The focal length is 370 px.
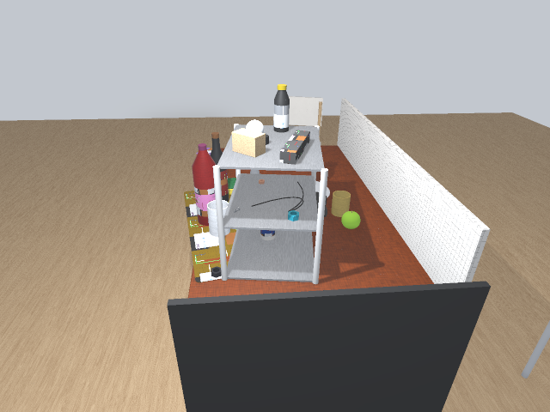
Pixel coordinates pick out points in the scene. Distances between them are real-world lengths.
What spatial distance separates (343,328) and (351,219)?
0.520 m

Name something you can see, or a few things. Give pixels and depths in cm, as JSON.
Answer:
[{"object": "mug", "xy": [340, 203], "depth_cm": 145.0}, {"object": "box", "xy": [248, 142], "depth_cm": 100.3}, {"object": "bottle", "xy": [281, 109], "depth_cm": 116.9}]

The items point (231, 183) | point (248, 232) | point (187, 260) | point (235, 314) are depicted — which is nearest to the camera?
point (235, 314)

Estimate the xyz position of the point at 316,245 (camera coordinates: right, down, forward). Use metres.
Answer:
(0.120, 0.113, 1.054)

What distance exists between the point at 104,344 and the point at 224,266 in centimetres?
123.4

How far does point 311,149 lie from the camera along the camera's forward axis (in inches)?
42.13

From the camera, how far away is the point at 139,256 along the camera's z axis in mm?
2588

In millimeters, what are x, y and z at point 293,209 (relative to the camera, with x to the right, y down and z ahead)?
(58, 9, 1141)

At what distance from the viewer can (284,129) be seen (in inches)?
47.33

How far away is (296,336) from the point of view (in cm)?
92.5

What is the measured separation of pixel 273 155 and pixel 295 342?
501 millimetres

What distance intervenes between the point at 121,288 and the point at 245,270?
4.785 feet

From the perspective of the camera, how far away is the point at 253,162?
0.981m

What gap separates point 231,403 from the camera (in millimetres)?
1038

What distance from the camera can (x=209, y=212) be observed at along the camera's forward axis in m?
1.308

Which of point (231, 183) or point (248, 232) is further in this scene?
point (231, 183)

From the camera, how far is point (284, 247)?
127.9 cm

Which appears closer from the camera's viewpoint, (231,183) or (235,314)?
(235,314)
